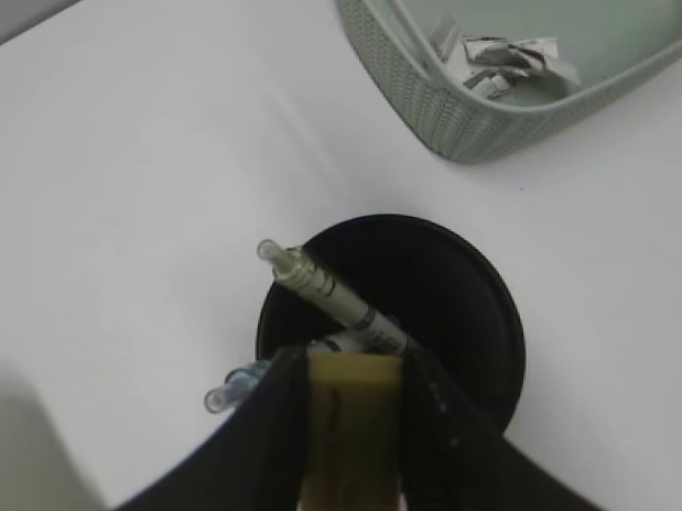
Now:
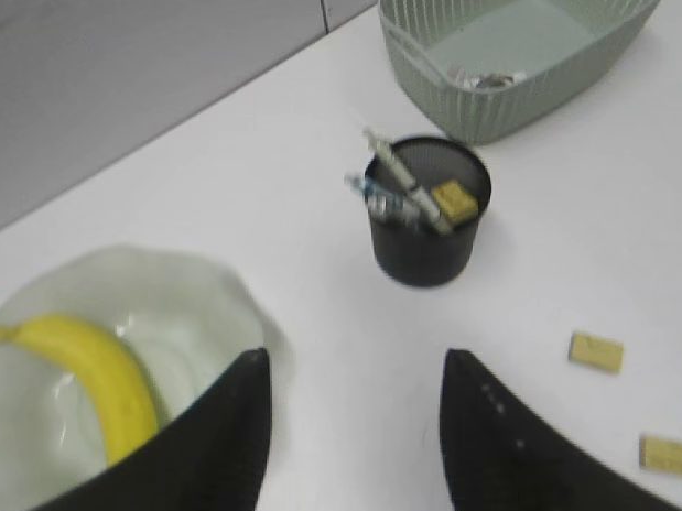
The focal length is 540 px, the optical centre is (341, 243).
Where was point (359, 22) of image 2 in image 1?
out of view
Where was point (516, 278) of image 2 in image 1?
hidden
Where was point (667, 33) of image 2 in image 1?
out of view
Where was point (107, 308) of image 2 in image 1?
out of view
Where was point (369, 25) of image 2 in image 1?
out of view
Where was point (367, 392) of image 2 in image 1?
out of view
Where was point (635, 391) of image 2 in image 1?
out of view
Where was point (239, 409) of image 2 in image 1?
on the gripper
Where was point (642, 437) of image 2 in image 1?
out of view
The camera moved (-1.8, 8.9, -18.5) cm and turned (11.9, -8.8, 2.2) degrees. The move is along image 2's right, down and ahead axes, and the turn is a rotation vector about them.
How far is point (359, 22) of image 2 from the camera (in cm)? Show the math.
Match in image 1: out of view, so can't triangulate
Depth ≈ 54.9 cm
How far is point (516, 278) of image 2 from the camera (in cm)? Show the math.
Match in image 1: hidden, so can't triangulate
Depth ≈ 42.4 cm
